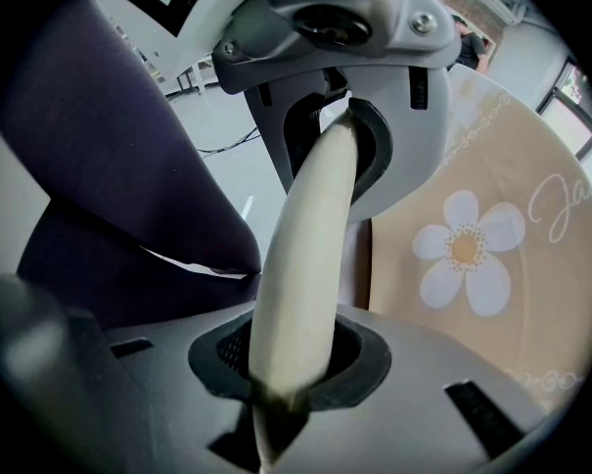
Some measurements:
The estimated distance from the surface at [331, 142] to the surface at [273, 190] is 85.2 centimeters.
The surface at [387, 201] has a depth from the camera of 8.5 centimeters.
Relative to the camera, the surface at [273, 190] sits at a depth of 87.8 centimeters.
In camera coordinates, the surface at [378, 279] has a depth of 33.7 centimeters.
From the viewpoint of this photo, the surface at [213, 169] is 97.3 centimeters away.
